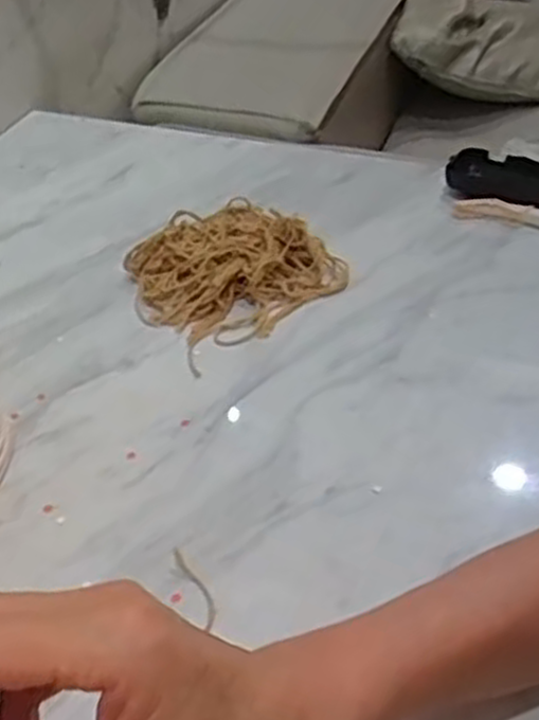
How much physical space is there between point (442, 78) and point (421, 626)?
114.5cm

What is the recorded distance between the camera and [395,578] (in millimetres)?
444

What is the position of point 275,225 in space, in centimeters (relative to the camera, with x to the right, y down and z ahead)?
(0.5, -10.3, 63.8)

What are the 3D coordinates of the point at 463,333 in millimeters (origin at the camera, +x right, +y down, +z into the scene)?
(136, -19, 582)

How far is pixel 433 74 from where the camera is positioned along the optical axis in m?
1.304

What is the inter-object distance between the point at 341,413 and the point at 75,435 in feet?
0.550

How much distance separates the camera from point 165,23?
114.4 centimetres

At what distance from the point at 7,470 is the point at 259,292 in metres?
0.216

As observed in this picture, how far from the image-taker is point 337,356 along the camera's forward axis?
0.574 meters

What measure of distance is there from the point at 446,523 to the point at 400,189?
14.08 inches

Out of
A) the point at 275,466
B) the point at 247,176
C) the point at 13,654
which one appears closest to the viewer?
the point at 13,654

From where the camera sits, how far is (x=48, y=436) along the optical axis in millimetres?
530

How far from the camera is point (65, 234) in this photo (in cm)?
71.9

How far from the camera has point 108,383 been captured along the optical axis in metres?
0.562

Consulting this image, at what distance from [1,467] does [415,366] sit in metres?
0.270

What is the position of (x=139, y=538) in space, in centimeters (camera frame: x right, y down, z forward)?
(-7.2, 9.8, 46.8)

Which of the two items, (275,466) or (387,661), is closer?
(387,661)

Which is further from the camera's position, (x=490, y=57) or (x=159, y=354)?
(x=490, y=57)

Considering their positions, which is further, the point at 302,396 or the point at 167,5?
the point at 167,5

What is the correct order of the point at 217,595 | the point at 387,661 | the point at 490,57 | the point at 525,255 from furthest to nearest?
the point at 490,57, the point at 525,255, the point at 217,595, the point at 387,661

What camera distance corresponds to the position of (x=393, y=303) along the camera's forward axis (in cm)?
61.3

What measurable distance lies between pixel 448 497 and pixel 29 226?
0.425 m

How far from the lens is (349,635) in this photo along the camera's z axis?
0.329 m
